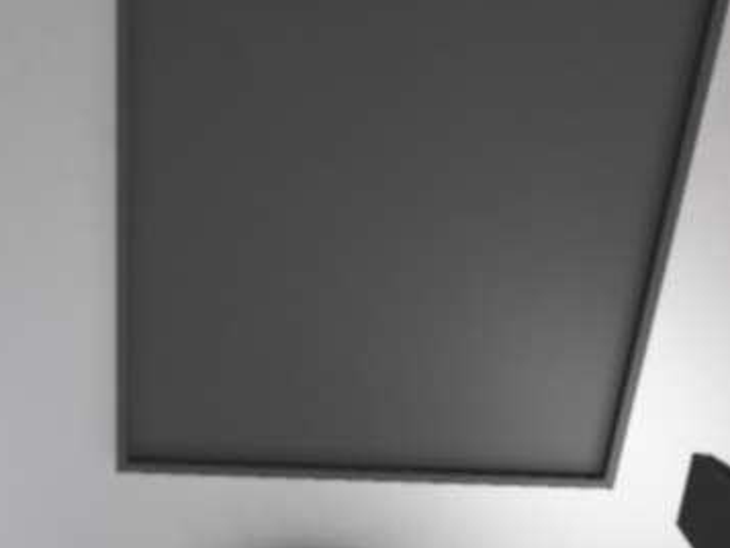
From the camera, how far is the tray at 397,174?
The estimated depth of the tray at 397,174 from the camera is 385 mm.
Next, the distance between point 174,213 and the tray at 397,174.
Point 174,213 and the tray at 397,174 are 107 mm apart.
Given point 342,125 and point 546,454, return the one closer to the camera.
Of point 342,125 and point 546,454, the lower depth value goes to point 342,125.
From the camera, how far is point 207,289?
Looking through the camera, point 207,289 is about 392 mm away.
